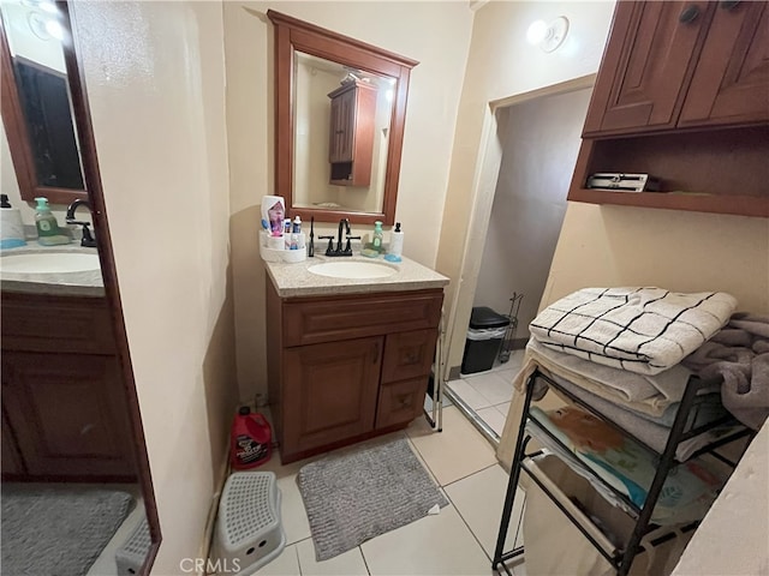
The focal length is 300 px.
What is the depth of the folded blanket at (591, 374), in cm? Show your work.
Edges: (522, 364), (683, 393)
True size ≈ 32.1 cm
Size in pixels = √((683 - 522)² + (393 - 364)²) = 164 px
Depth = focal length · true size / size in pixels = 300 · 32.1 / 164 = 58.7 cm
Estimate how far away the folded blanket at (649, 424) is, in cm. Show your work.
Edges: (556, 381), (723, 410)
True size ≈ 34.4 cm
Size in pixels = √((723 - 556)² + (410 - 381)²) = 169 px
Depth = focal length · true size / size in pixels = 300 · 34.4 / 169 = 61.1 cm
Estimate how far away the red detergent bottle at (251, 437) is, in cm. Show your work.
Edges: (244, 405), (244, 469)
True size ≈ 28.5 cm
Size in pixels = 469 - 405 = 64 px
Depth = focal length · true size / size in pixels = 300 · 28.5 / 64 = 133.6 cm
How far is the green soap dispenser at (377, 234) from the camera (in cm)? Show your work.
Edges: (377, 220), (377, 253)
True size ≈ 18.5 cm
Size in pixels = 253 - 220 = 33 px
Depth = focal length · true size / size in pixels = 300 · 18.5 / 33 = 168.2 cm
